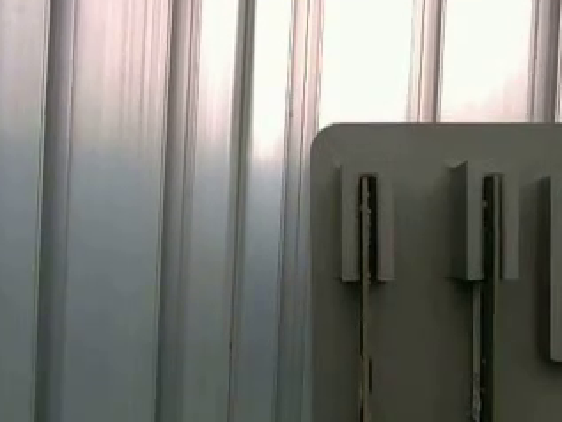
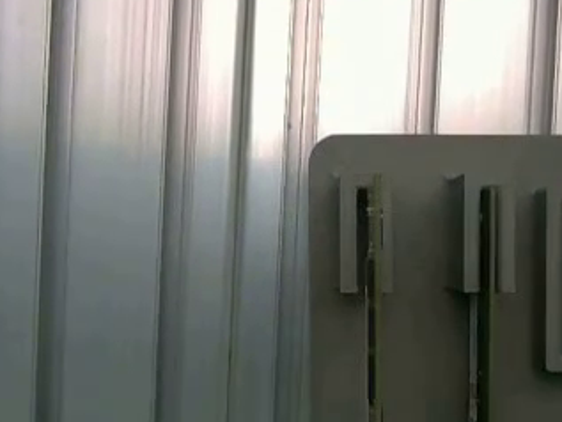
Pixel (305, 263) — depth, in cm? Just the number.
23.2
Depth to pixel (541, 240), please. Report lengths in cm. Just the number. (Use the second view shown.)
21.5
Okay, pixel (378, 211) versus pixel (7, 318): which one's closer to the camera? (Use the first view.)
pixel (378, 211)
